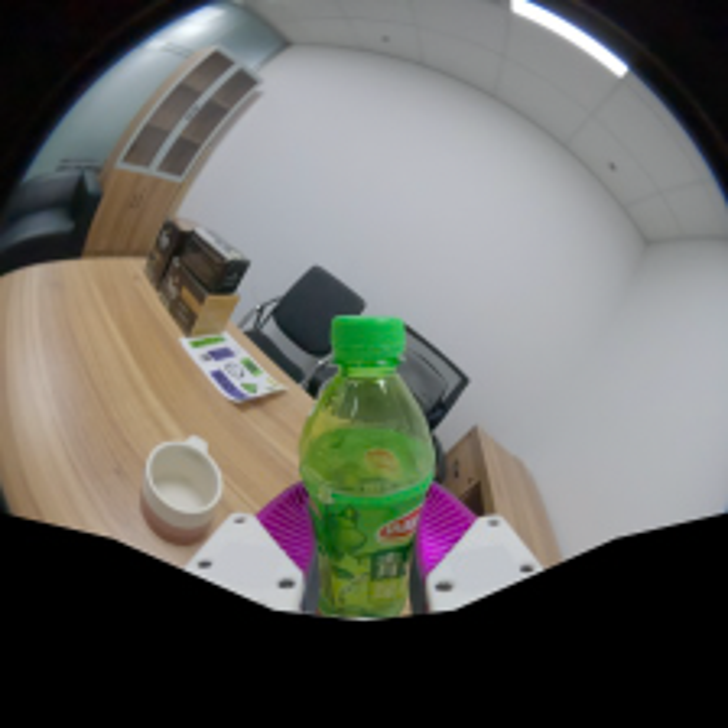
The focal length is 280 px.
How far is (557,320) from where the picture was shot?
1.330 m

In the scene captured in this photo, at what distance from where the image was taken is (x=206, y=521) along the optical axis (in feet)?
0.602

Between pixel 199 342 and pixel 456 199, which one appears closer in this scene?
pixel 199 342

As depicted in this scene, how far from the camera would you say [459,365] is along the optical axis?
1497 mm

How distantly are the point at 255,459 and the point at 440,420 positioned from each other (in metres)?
0.931

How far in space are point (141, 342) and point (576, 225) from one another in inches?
78.56

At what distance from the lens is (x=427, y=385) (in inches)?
43.03

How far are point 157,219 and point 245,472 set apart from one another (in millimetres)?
2343

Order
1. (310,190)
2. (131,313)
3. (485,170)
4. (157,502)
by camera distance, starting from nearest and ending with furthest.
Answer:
(157,502) → (131,313) → (485,170) → (310,190)

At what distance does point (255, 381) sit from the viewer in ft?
1.574

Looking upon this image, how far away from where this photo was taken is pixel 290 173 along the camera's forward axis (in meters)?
1.469

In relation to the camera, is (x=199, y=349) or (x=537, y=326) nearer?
(x=199, y=349)

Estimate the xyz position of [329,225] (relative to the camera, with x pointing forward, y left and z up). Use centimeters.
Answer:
(149.2, 20.6, 78.4)

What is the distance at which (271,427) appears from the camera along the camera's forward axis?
42.5 cm

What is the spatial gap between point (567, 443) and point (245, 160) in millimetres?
2667

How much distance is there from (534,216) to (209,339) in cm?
166.9

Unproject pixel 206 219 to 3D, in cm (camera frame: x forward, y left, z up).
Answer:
(164.6, 117.3, 105.2)

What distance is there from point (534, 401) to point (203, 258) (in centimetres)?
168.2

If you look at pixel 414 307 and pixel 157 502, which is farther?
pixel 414 307

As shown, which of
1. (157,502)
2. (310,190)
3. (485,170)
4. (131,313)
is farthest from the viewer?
(310,190)

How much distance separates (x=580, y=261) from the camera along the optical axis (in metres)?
1.226

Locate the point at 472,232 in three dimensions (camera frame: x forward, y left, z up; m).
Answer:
(1.343, -0.578, 0.703)

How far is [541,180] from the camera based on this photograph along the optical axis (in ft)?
3.853
